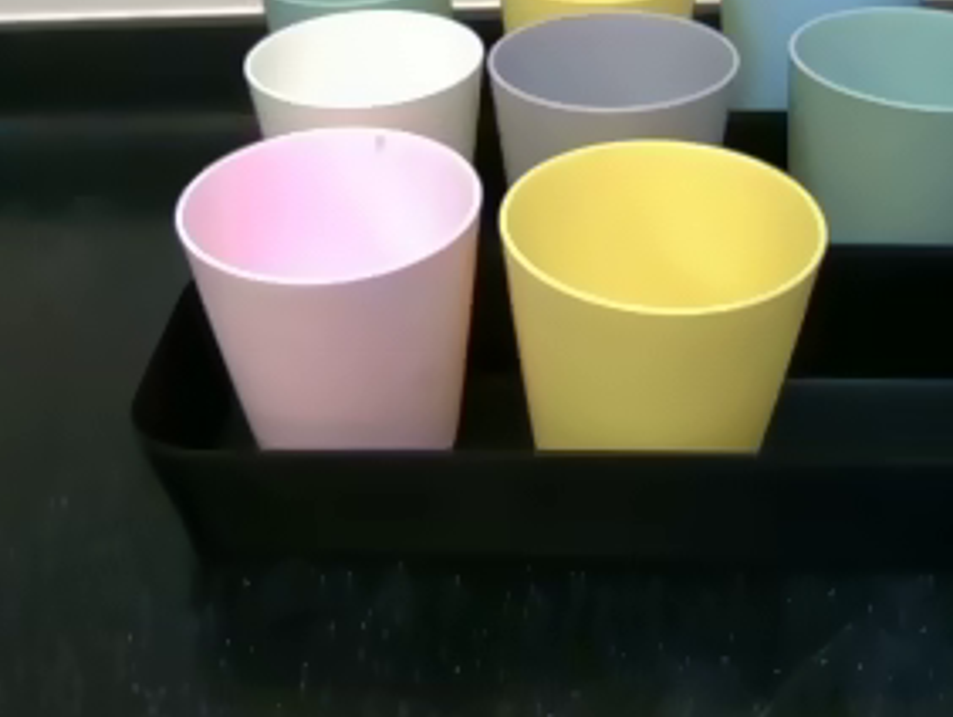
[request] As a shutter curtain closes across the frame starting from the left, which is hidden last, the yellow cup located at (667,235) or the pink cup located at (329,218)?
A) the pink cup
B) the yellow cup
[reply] B)
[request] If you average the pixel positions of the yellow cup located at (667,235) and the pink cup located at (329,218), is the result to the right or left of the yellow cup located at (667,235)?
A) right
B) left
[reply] B)
